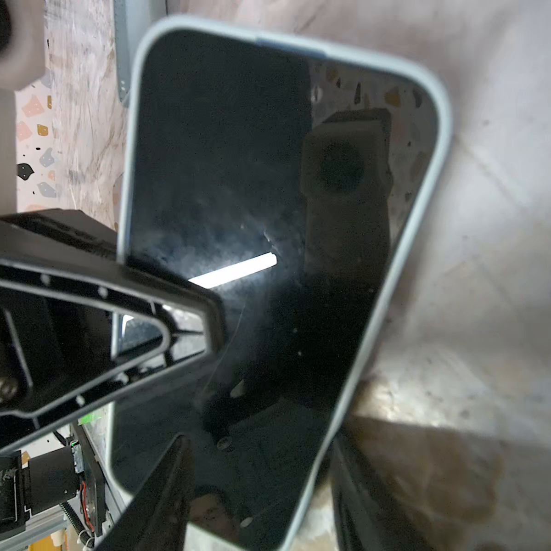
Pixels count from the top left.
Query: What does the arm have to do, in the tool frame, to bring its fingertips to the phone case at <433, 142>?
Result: 1.4 inches right, 3.2 inches up and 0.3 inches forward.
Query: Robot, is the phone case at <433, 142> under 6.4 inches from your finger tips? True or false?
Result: True.
